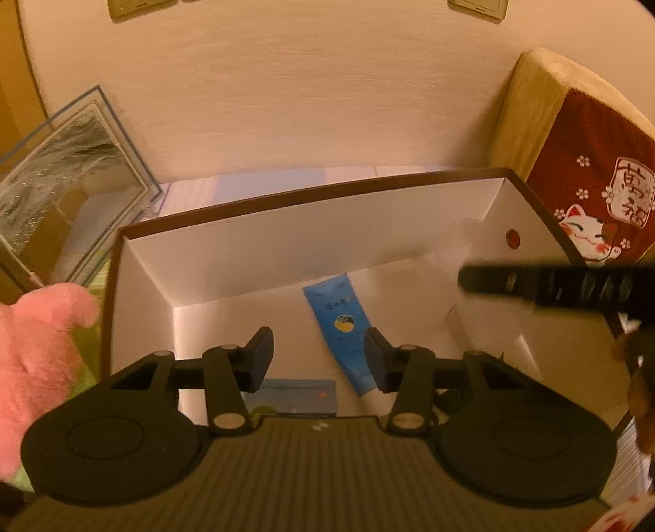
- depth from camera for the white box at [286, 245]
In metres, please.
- 0.244m
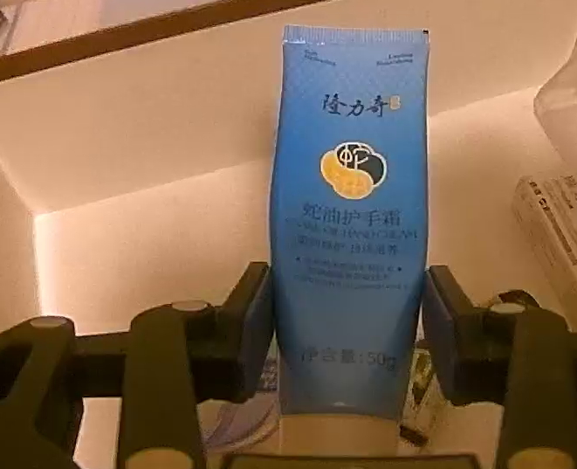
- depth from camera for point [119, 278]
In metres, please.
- 0.335m
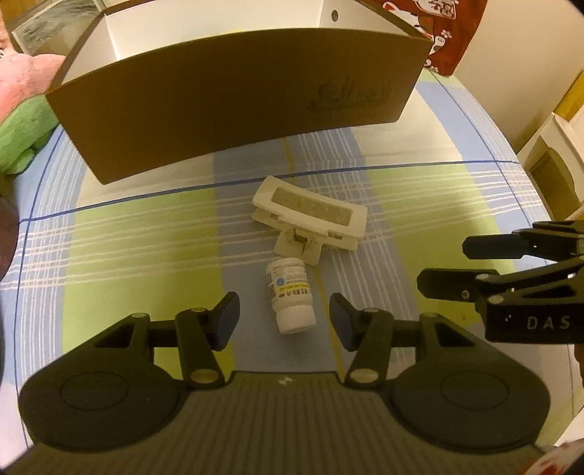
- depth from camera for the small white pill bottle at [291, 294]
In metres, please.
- 0.170m
